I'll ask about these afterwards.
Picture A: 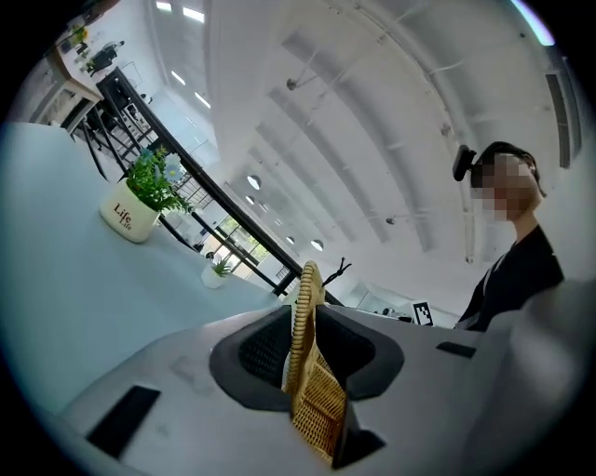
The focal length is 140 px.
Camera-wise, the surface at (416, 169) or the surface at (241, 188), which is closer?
the surface at (416, 169)

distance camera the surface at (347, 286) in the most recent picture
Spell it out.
four hundred forty-nine centimetres

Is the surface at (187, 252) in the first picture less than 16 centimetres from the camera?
no

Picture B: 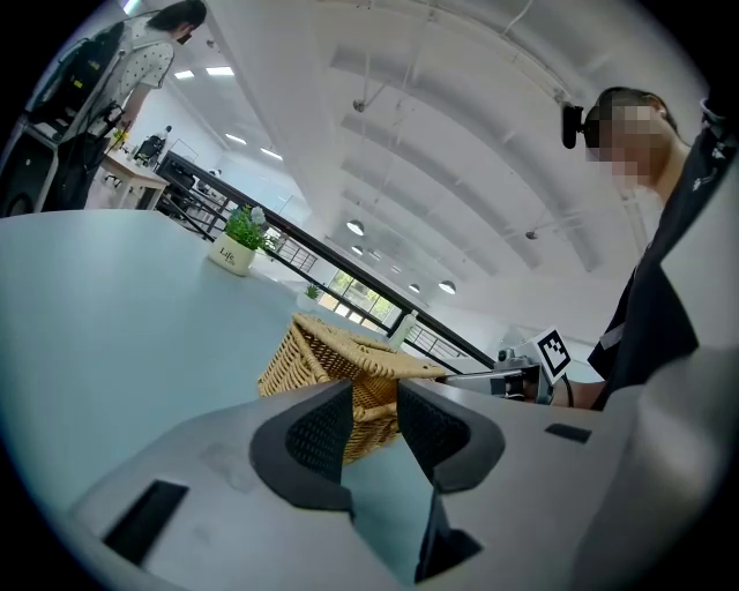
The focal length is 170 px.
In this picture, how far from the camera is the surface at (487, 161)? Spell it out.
one hundred ninety-eight centimetres

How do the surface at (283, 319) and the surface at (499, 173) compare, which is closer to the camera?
the surface at (283, 319)

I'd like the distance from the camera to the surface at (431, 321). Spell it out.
one hundred twelve centimetres

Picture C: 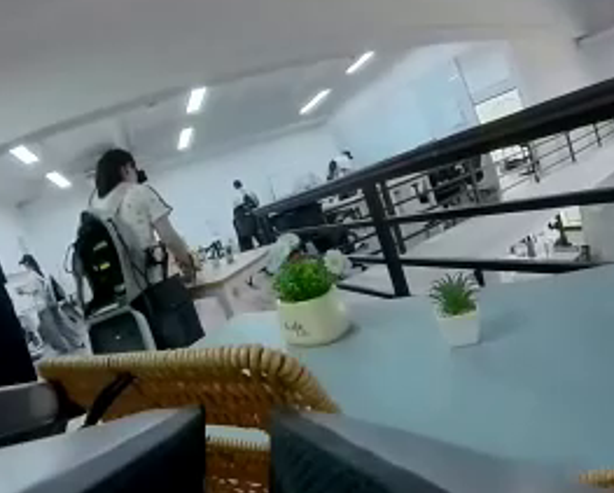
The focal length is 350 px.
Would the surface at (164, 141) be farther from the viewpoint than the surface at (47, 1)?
yes

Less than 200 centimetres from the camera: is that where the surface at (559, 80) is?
no

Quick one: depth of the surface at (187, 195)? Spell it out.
four hundred seventy-nine centimetres

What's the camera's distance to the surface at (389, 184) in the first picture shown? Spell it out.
two hundred fifty-five centimetres

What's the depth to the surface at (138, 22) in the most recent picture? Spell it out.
two hundred nineteen centimetres

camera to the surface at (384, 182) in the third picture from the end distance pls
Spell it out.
two hundred sixty-two centimetres

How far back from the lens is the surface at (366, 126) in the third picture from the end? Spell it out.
one hundred ninety centimetres

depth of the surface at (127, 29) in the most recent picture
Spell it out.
two hundred sixteen centimetres

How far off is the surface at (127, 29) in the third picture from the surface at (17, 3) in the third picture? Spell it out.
ninety-three centimetres

